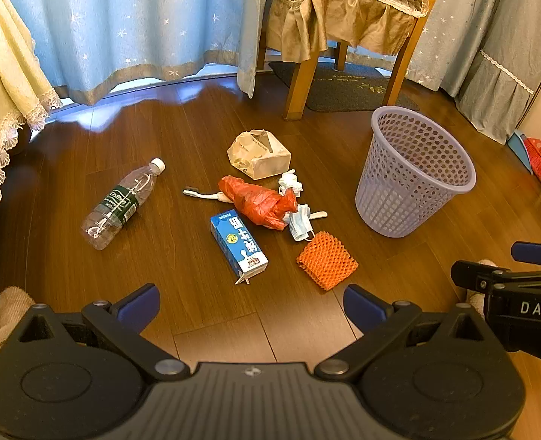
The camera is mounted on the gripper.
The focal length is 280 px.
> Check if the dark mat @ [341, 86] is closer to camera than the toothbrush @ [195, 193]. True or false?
False
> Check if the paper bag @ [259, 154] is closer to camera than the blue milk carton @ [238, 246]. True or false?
False
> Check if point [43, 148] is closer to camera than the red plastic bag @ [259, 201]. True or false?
False
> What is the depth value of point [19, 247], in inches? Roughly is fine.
Approximately 17in
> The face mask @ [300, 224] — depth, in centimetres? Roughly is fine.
Approximately 54cm
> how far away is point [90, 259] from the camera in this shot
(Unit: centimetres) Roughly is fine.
Approximately 45cm
